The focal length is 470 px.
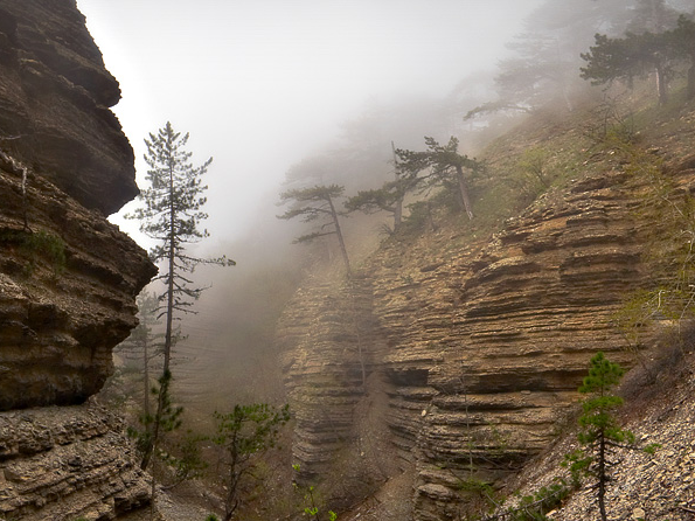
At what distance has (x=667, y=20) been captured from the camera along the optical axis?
37.1 metres

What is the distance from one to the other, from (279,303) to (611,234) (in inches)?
1223

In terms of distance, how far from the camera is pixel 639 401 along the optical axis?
13615 millimetres

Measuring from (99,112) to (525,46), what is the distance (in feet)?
156

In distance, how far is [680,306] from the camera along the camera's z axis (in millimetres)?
14849

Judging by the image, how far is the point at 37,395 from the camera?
42.4ft

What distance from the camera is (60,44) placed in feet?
58.1

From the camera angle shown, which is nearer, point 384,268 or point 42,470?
point 42,470

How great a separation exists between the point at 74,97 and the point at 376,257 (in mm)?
21555

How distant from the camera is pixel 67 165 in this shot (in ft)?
55.5

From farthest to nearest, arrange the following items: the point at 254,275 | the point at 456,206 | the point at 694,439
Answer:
the point at 254,275 → the point at 456,206 → the point at 694,439

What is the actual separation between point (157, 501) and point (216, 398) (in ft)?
66.3

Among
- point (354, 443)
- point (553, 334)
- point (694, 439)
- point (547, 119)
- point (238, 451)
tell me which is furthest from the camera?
point (547, 119)

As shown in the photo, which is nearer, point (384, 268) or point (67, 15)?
point (67, 15)

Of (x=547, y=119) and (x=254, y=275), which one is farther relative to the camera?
(x=254, y=275)

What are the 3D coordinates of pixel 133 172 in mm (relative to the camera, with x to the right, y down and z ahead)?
(-8199, -3378, 19359)

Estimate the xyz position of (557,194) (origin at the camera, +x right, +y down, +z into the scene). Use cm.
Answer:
(983, -305, 2123)

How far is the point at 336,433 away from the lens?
26.5 m

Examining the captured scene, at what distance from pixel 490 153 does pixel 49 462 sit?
116ft

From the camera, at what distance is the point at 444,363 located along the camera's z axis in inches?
841

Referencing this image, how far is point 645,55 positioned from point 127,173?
2654 centimetres

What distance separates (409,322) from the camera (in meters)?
27.2

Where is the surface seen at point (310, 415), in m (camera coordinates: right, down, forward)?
(-2.08, 9.13, 27.42)
